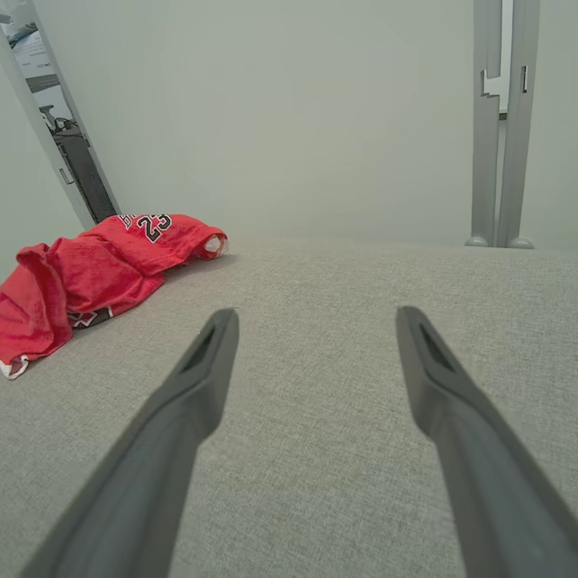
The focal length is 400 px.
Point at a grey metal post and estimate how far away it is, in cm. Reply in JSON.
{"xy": [511, 203], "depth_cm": 62.9}
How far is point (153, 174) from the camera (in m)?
1.00
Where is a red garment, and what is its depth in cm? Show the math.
Position in the image: (79, 279)
Edges: (70, 239), (115, 314)
Apparent size = sqrt((115 - 70)**2 + (314 - 239)**2) = 87 px
True size ~ 8.7 cm
Distance from the camera = focal length * true size / apparent size = 400 * 8.7 / 87 = 40.0 cm
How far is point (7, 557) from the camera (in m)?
0.22
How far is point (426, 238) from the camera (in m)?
0.73
